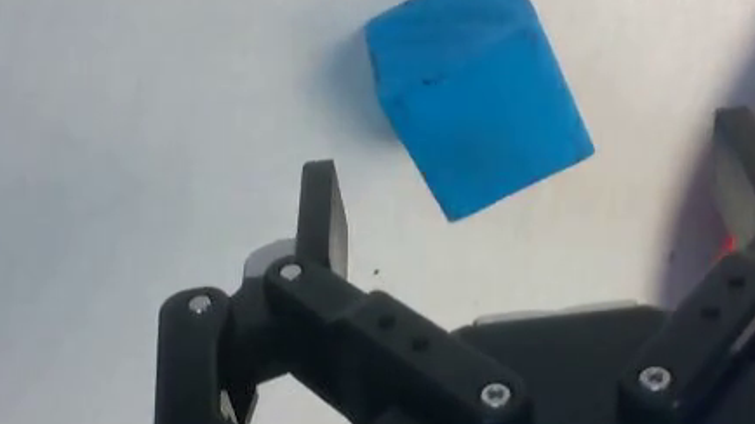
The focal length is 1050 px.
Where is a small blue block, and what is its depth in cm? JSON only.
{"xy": [477, 101], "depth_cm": 29.6}
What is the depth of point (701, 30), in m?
0.348
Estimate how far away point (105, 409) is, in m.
0.433
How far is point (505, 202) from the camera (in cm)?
38.3
